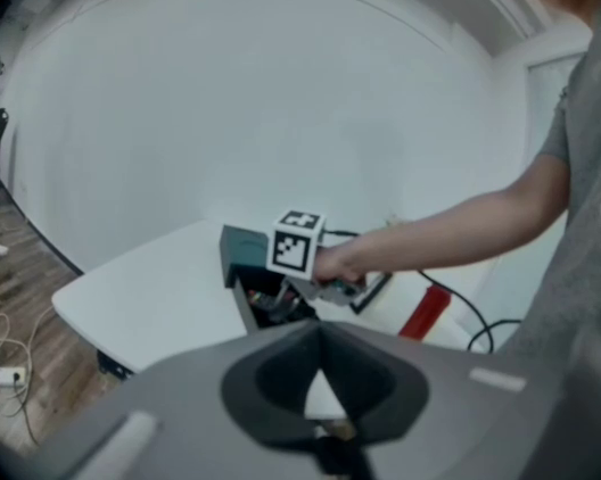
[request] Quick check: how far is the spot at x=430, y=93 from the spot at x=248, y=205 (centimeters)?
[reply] 90.5 cm
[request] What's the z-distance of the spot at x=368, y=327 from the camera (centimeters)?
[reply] 40.7 cm
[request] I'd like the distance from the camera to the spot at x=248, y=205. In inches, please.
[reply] 26.9 in
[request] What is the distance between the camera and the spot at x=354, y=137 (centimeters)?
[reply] 57.4 cm
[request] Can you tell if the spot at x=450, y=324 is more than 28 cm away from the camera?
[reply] yes
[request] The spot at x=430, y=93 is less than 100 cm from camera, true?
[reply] yes
